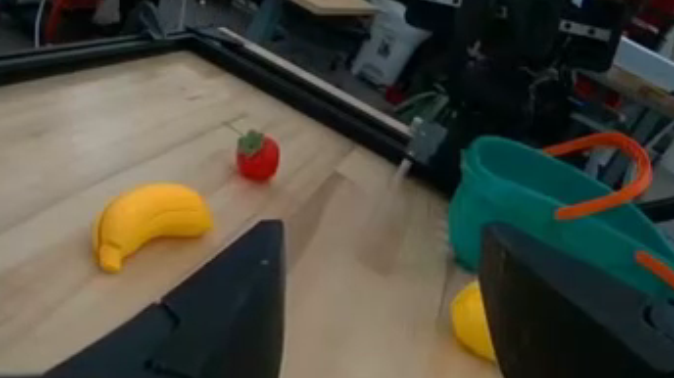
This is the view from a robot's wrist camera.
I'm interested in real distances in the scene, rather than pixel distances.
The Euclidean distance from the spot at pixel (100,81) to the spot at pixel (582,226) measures 0.462 metres.
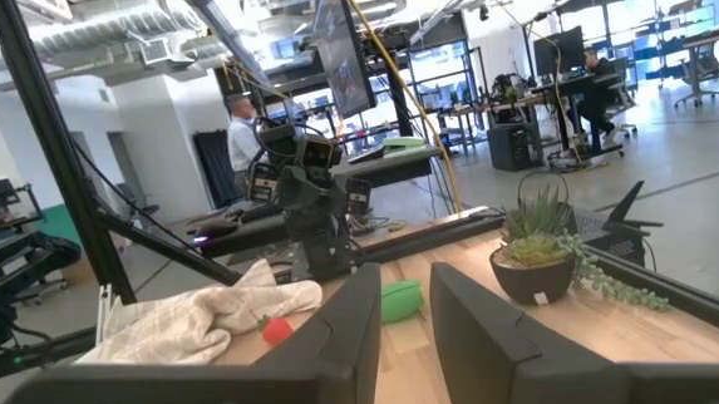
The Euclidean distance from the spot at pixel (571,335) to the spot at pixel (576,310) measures 0.050 metres.
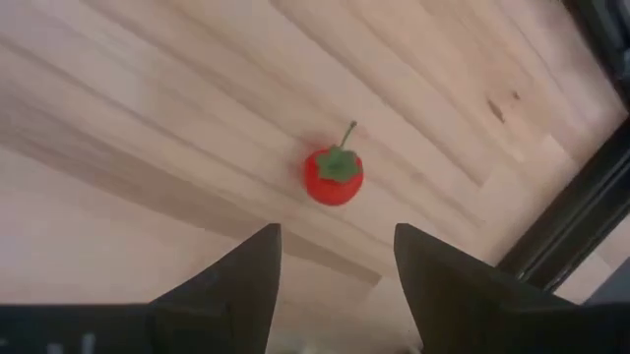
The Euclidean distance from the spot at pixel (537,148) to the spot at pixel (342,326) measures 0.241 metres.
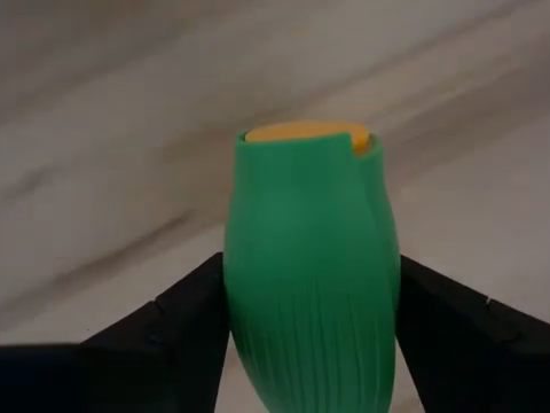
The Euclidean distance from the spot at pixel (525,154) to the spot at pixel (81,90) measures 0.200 metres.
